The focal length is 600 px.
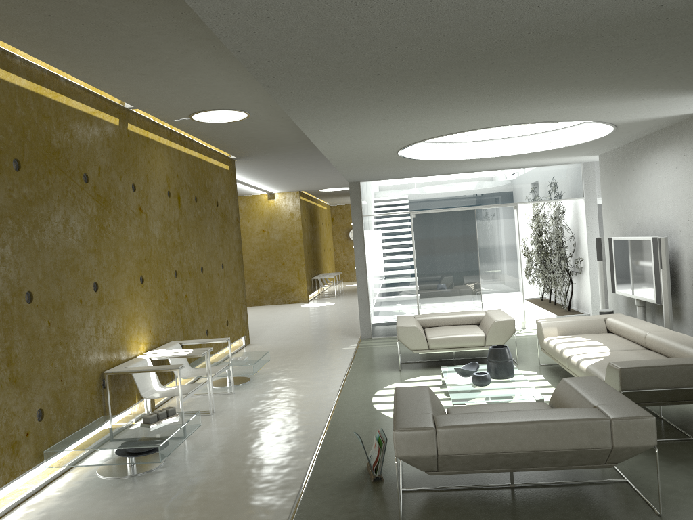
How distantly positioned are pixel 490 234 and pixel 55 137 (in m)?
7.04

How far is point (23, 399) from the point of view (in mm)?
4384

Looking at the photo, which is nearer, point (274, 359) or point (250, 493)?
point (250, 493)

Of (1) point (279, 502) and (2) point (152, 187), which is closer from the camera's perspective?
(1) point (279, 502)

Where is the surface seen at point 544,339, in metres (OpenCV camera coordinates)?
(2.28, 0.91, 6.90)

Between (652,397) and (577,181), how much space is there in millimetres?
6063

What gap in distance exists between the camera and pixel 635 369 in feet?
14.8

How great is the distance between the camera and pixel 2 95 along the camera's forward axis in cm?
440

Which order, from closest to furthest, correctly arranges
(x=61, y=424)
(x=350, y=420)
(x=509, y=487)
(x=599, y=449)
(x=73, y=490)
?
1. (x=599, y=449)
2. (x=509, y=487)
3. (x=73, y=490)
4. (x=61, y=424)
5. (x=350, y=420)

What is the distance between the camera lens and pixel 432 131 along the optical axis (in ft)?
19.3

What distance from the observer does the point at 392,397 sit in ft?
21.0

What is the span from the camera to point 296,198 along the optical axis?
57.8 feet

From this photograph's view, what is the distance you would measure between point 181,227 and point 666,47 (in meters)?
5.93

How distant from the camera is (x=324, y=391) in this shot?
22.6 ft

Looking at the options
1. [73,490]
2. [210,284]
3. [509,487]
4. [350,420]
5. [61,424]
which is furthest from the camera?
[210,284]

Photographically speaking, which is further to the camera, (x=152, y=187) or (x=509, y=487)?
(x=152, y=187)

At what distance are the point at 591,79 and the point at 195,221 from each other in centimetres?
571

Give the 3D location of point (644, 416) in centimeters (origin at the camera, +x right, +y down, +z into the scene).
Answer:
(167, 88, 337)

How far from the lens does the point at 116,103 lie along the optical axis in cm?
621

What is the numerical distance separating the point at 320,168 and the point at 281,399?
706 cm

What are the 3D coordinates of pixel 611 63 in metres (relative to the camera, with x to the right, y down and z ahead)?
(1.72, -1.27, 3.89)

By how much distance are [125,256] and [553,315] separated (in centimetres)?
727

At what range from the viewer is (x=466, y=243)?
1014 cm
